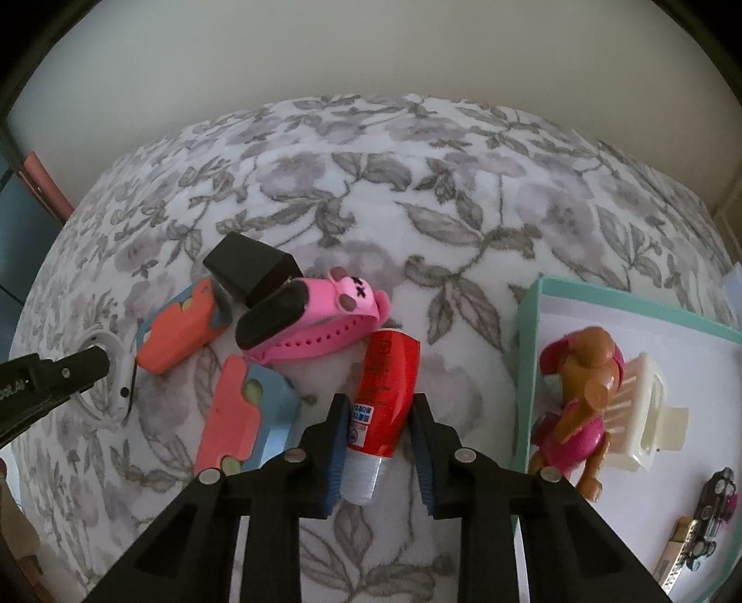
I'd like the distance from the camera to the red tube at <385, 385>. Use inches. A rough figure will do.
~4 in.
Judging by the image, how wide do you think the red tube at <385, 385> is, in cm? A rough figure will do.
~2 cm.
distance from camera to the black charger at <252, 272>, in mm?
~117 mm.
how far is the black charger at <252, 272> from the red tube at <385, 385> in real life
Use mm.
~75 mm.
